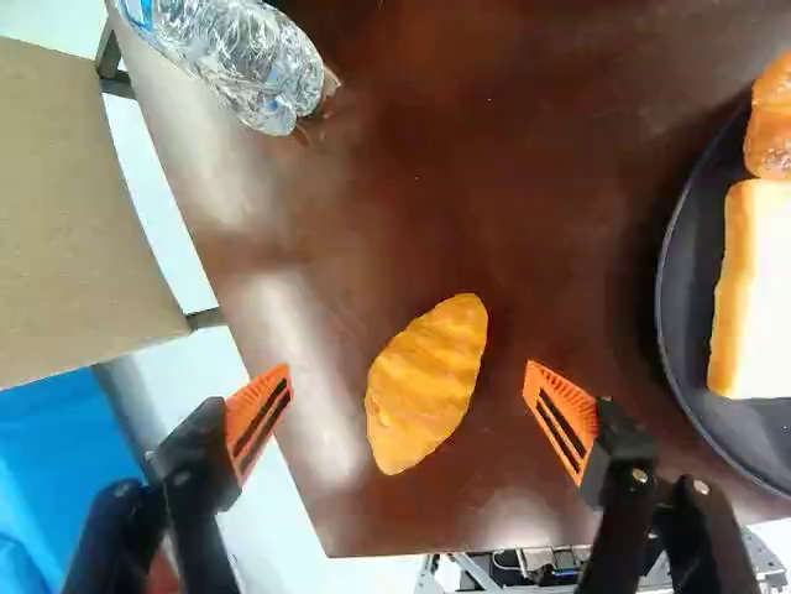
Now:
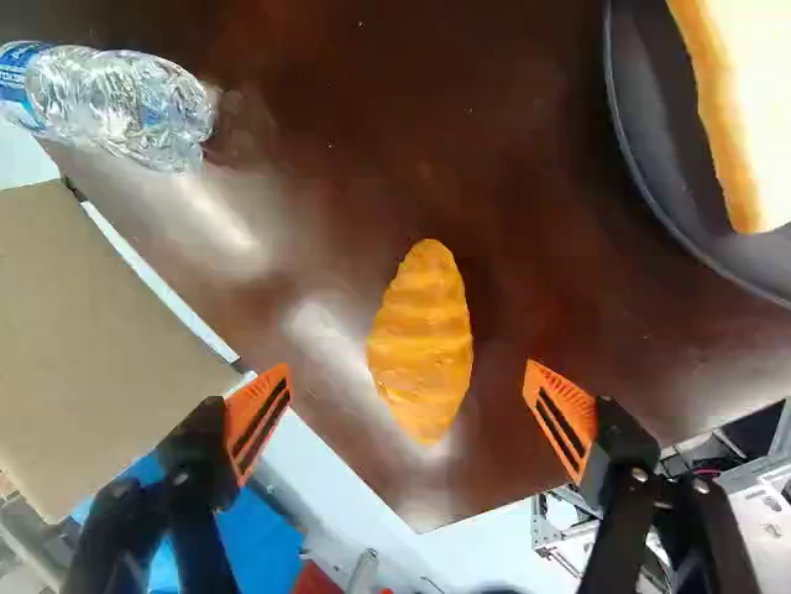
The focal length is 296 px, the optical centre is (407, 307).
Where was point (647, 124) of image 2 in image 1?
[676, 282]
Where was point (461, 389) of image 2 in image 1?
[444, 434]
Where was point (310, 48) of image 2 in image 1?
[438, 95]
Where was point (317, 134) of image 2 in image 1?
[409, 163]
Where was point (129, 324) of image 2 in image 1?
[101, 234]
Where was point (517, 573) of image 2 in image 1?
out of view
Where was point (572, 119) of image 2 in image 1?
[622, 252]
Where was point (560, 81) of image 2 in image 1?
[625, 220]
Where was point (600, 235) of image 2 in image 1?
[607, 349]
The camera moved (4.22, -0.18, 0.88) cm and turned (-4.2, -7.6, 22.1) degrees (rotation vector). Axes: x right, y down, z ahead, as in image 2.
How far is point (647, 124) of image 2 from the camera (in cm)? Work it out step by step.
Same point in image 1: (676, 282)
Lens distortion: small
With the camera's turn undone = (676, 282) rotated by (4.2, 7.6, -22.1) degrees = (725, 130)
Shift in x = 725 − 647 = 78 px
Pixels from centre = 725 − 407 = 318 px
Depth = (focal length × move right − pixels from centre × move ahead) / shift = (296 × 4.22 − 318 × 0.88) / 78 = (1249.12 − 279.84) / 78 = 969.28 / 78 = 12.4 cm
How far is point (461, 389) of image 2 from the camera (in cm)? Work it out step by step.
Same point in image 1: (444, 434)
Lens distortion: small
With the camera's turn undone = (444, 434) rotated by (4.2, 7.6, -22.1) degrees = (524, 383)
Shift in x = 524 − 461 = 63 px
Pixels from centre = 524 − 407 = 117 px
Depth = (focal length × move right − pixels from centre × move ahead) / shift = (296 × 4.22 − 117 × 0.88) / 63 = (1249.12 − 102.96) / 63 = 1146.16 / 63 = 18.2 cm
